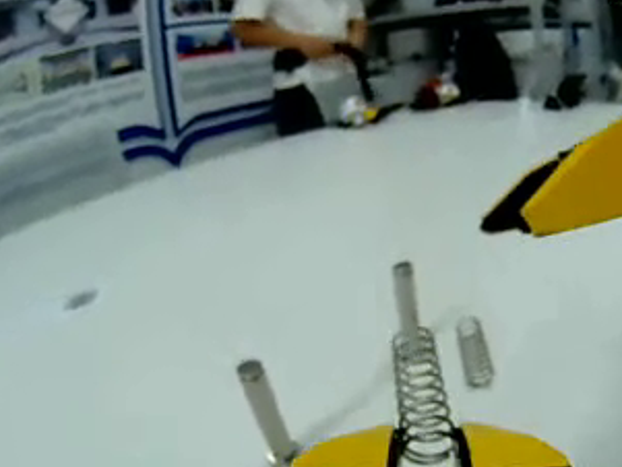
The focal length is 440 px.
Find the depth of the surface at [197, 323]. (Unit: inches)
I'd say 13.4 inches.

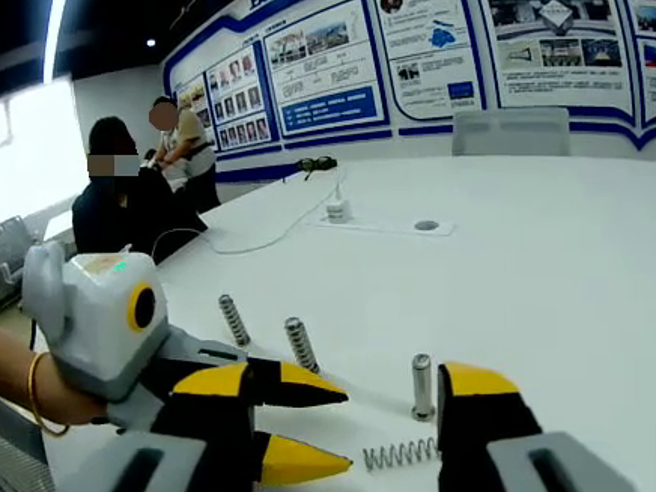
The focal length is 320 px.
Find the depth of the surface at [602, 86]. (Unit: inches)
I'd say 46.2 inches.

